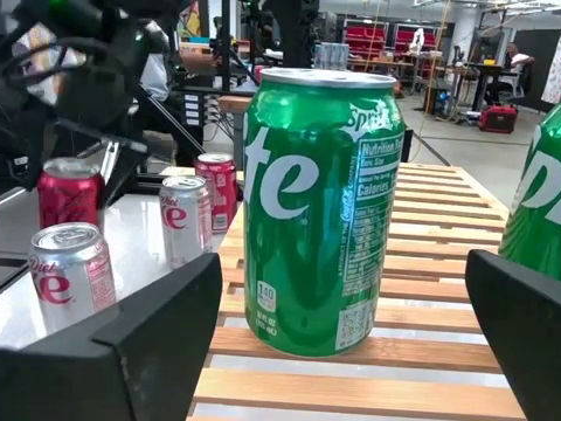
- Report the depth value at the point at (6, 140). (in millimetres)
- 786 mm.
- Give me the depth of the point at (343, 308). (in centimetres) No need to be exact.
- 16 cm.
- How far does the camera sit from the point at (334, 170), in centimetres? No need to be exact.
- 14 cm.
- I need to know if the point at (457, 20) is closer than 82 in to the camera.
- No.
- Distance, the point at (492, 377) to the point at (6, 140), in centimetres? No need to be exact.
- 91 cm.
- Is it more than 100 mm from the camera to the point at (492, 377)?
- Yes.
